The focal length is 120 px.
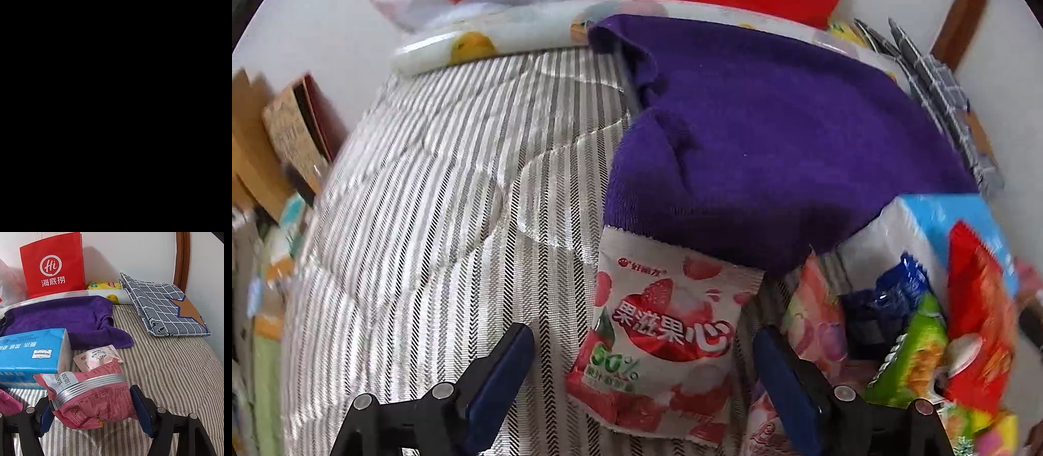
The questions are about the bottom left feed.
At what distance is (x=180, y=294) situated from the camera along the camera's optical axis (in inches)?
15.84

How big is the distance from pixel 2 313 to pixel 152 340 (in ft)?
1.751

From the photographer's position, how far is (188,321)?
0.308m

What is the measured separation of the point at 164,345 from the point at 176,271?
49.5 centimetres

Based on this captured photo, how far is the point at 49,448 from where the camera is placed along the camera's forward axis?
87 millimetres

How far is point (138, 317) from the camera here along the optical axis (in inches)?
13.57

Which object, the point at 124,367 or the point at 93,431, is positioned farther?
the point at 124,367

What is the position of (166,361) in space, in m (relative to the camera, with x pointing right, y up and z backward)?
(0.108, -0.032, -0.216)

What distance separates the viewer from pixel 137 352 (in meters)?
0.228

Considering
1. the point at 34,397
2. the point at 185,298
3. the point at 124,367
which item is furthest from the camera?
the point at 185,298

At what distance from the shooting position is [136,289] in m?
0.328

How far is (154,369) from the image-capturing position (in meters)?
0.198

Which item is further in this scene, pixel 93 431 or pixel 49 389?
pixel 93 431

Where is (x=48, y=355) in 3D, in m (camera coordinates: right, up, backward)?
(-0.078, -0.013, -0.131)

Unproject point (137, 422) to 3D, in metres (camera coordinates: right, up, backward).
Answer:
(0.037, -0.100, -0.128)

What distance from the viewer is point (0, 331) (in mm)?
243

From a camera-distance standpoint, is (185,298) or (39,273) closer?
(39,273)

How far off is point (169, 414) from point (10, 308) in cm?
52.3

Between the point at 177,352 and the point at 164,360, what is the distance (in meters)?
0.052

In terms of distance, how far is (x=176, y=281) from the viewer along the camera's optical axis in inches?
19.42

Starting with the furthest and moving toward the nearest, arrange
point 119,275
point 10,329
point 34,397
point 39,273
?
1. point 119,275
2. point 39,273
3. point 10,329
4. point 34,397

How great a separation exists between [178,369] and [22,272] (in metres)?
0.687

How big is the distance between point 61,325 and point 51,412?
237 millimetres
